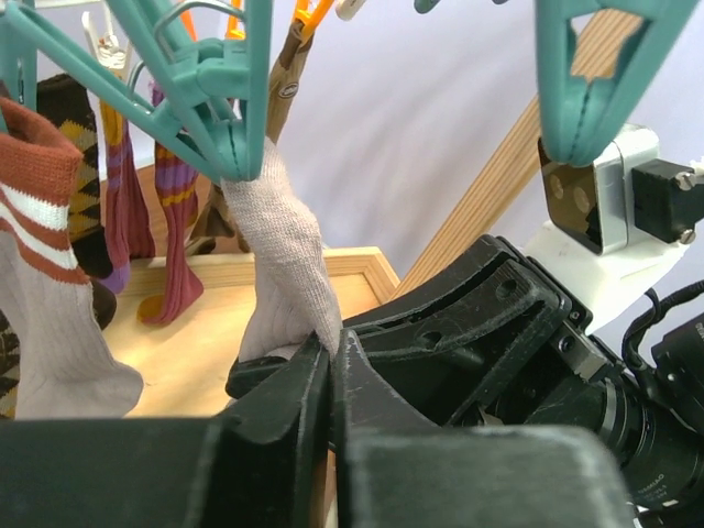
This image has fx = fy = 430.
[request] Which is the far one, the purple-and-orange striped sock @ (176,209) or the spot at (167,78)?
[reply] the purple-and-orange striped sock @ (176,209)
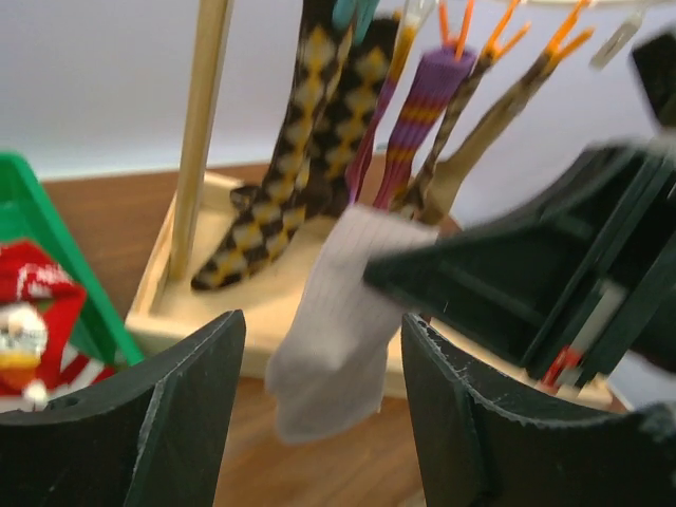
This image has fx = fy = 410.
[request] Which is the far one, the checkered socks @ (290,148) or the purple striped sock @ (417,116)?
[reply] the purple striped sock
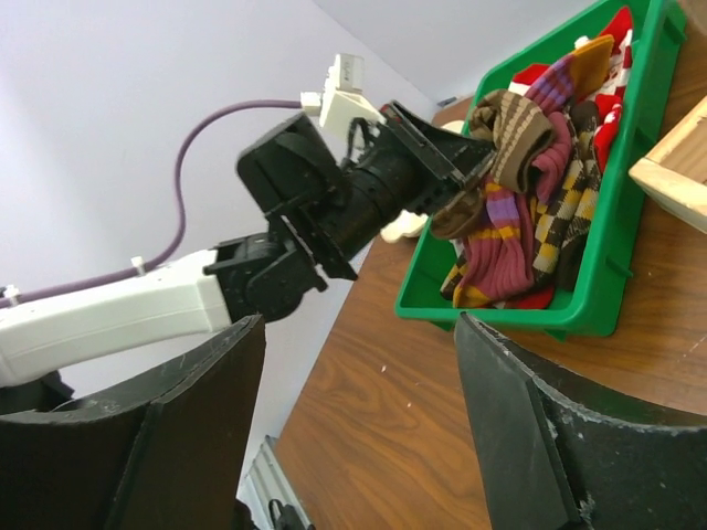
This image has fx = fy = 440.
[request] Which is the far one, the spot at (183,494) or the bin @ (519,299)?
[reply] the bin @ (519,299)
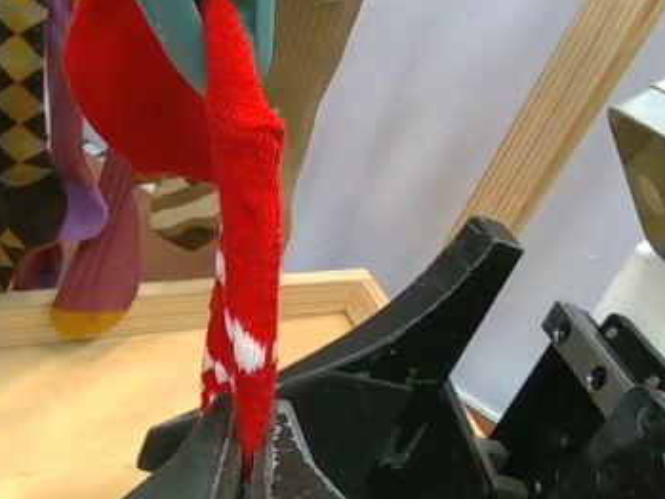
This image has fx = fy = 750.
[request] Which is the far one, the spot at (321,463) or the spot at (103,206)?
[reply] the spot at (103,206)
